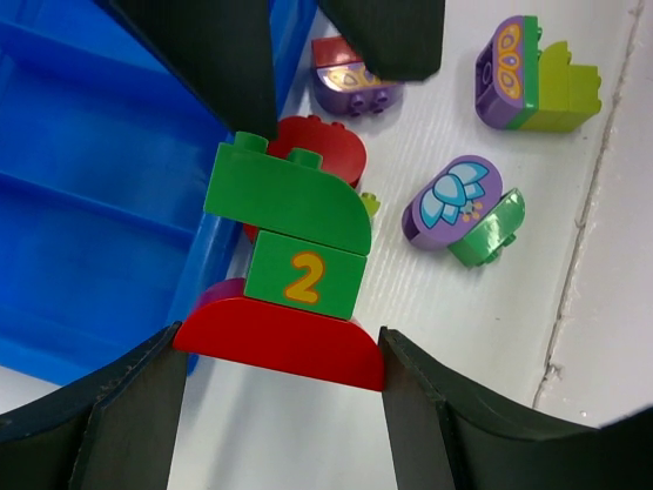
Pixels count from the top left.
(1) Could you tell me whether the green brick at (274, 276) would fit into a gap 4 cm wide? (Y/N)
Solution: Y
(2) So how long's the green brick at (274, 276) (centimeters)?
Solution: 3.1
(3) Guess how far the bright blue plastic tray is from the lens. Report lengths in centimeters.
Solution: 30.6
